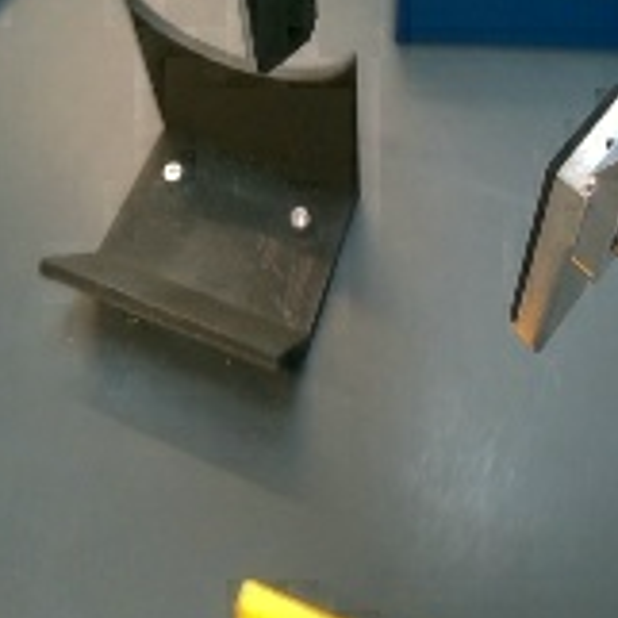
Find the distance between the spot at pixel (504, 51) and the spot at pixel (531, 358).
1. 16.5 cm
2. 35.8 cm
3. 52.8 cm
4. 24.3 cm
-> 1
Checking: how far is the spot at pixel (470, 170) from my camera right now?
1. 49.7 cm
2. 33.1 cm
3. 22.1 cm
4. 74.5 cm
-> 2
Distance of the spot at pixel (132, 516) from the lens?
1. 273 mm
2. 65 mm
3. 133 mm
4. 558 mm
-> 1
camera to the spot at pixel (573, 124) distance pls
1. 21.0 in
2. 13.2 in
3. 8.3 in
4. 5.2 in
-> 2
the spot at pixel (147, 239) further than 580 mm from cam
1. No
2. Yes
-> 1
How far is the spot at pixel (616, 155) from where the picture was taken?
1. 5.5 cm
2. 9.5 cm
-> 2
